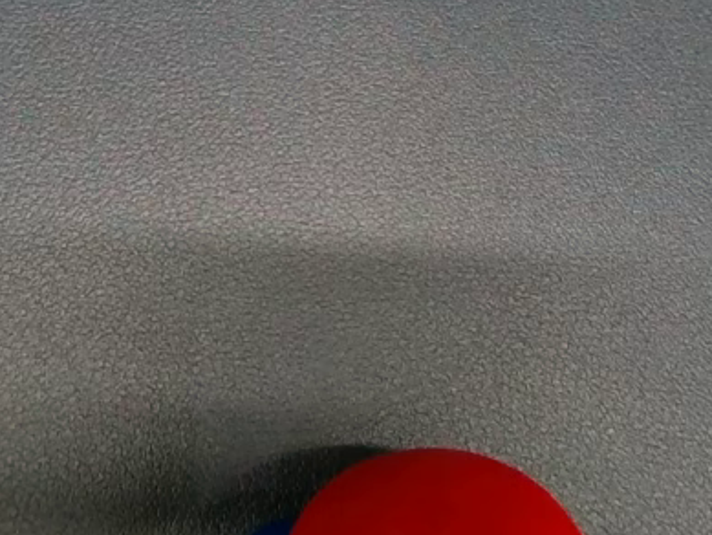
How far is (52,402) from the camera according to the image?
0.369ft

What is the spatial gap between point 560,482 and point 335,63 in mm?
92

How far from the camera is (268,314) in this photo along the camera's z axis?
0.391 feet

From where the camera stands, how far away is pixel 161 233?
12.1 cm

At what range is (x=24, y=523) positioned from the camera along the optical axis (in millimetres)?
108

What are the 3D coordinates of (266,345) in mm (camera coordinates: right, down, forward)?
(-17, 14, 118)

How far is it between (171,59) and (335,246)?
0.172 ft

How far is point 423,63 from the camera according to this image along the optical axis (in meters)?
0.13

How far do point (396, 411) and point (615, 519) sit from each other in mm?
43

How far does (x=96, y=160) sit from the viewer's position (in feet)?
0.40

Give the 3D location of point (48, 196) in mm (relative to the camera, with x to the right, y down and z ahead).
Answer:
(-59, -14, 120)

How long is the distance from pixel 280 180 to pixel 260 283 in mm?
21

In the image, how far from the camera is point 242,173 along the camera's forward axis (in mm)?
125

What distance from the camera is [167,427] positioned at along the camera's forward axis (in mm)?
113

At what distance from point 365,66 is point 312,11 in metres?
0.02

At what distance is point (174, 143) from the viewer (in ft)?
0.41

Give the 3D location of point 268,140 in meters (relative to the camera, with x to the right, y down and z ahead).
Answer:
(-0.018, -0.026, 0.127)
